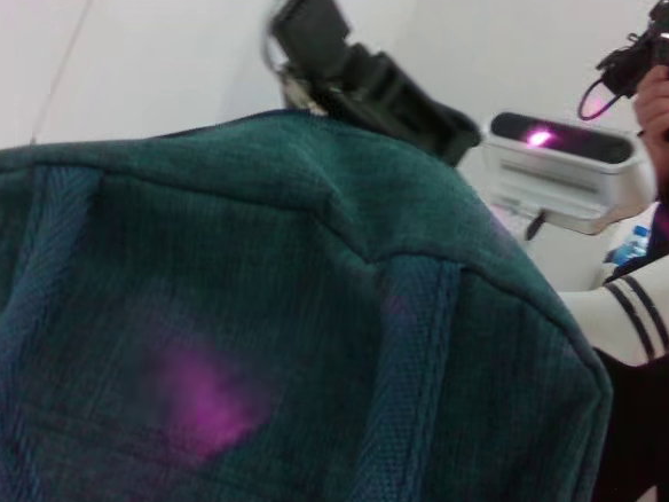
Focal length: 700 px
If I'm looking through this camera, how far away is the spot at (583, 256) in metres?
About 1.48 meters from the camera.
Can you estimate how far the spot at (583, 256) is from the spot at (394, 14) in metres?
Roughly 0.63 meters.
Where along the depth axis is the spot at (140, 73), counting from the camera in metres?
Its depth is about 0.73 meters.
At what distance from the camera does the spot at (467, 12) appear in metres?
The depth is 1.42 meters.
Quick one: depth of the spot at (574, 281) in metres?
The spot at (574, 281) sits about 1.48 meters away.
